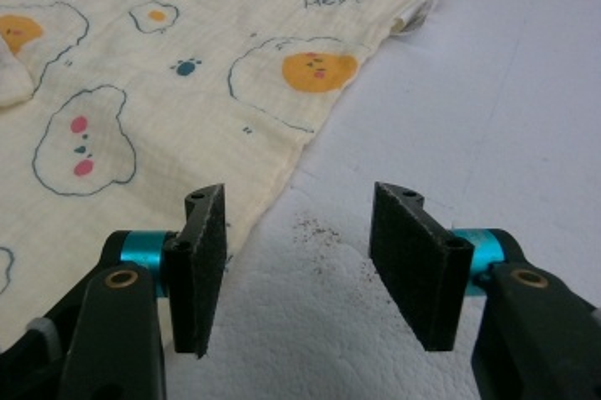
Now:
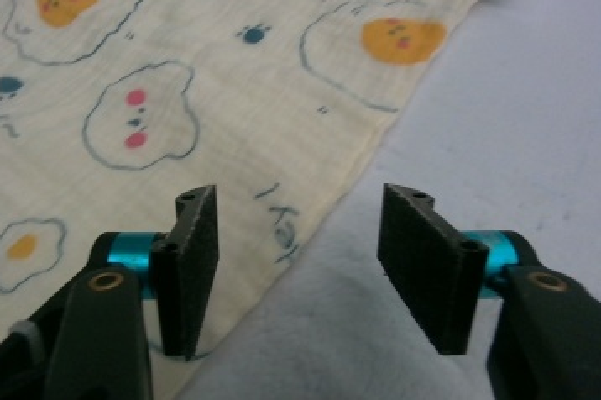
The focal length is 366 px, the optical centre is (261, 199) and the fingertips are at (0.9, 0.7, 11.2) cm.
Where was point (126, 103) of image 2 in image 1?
[71, 131]
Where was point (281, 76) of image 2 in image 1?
[209, 100]
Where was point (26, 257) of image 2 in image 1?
out of view
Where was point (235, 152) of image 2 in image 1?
[169, 170]
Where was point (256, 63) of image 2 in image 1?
[186, 90]
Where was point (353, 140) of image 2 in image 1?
[275, 157]
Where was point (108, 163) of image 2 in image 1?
[57, 191]
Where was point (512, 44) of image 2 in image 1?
[415, 75]
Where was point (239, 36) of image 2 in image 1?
[173, 69]
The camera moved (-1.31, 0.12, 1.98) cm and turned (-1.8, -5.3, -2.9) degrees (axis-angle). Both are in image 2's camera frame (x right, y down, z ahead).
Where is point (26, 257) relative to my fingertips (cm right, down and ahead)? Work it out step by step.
Match in image 1: out of view, so can't triangulate
Depth by eye: about 12.3 cm
Right of the camera = (x - centre x) * depth / focal length = (26 - 261) * 12.3 / 366 = -7.9 cm
Down from the camera = (y - centre y) * depth / focal length = (257 - 199) * 12.3 / 366 = 1.9 cm
Offset = (right, down, depth) - fingertips = (-7.9, 1.9, 12.3) - (0.9, 0.7, 11.2) = (-8.8, 1.2, 1.1) cm
If I closed now, would that point be between the fingertips? no
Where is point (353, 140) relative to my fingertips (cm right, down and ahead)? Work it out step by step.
Match in image 1: (275, 157)
Lens distortion: small
Without the rotation = (275, 157) rotated by (1.8, 5.3, 2.9) degrees = (312, 147)
Parallax in x = 312 - 353 = -41 px
Pixels from centre = 312 - 261 = 51 px
Depth = (focal length * move right - pixels from centre * move ahead) / parallax = (366 * (-1.31) - 51 * 1.98) / (-41) = (-479.46 - 100.98) / (-41) = -580.44 / (-41) = 14.2 cm
Right of the camera = (x - centre x) * depth / focal length = (353 - 261) * 14.2 / 366 = 3.6 cm
Down from the camera = (y - centre y) * depth / focal length = (140 - 199) * 14.2 / 366 = -2.3 cm
Offset = (right, down, depth) - fingertips = (3.6, -2.3, 14.2) - (0.9, 0.7, 11.2) = (2.7, -3.0, 3.0) cm
If I closed now, would that point be between the fingertips? no
